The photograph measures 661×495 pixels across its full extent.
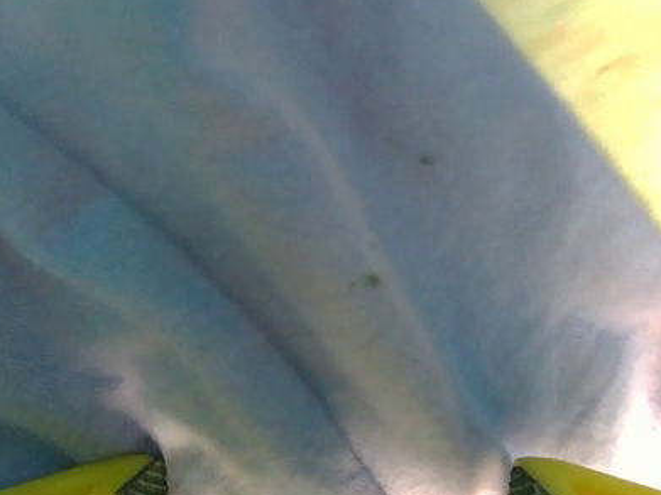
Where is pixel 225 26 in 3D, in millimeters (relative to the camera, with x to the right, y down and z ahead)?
(-13, -26, 78)

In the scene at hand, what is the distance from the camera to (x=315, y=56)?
0.08 meters

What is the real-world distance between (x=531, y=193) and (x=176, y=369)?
0.183ft

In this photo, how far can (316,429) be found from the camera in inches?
3.86

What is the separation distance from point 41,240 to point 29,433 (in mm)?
28

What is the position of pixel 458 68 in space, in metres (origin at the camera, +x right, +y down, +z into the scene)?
(0.017, -0.024, 0.087)

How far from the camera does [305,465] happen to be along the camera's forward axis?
0.10m

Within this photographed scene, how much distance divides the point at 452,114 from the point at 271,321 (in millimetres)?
38

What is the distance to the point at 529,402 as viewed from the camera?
0.348 ft

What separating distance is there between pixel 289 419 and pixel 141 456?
0.84 inches

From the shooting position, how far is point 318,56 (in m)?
0.08

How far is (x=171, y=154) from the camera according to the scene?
3.20 inches

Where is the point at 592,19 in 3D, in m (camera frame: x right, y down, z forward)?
(0.036, -0.031, 0.089)

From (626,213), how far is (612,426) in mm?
38

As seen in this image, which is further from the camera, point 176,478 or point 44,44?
point 176,478

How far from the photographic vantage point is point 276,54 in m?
0.08

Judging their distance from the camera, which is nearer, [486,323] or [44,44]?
[44,44]

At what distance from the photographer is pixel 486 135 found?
0.09m

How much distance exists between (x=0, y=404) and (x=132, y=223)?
1.19 inches

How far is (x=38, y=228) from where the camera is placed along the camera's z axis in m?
0.08
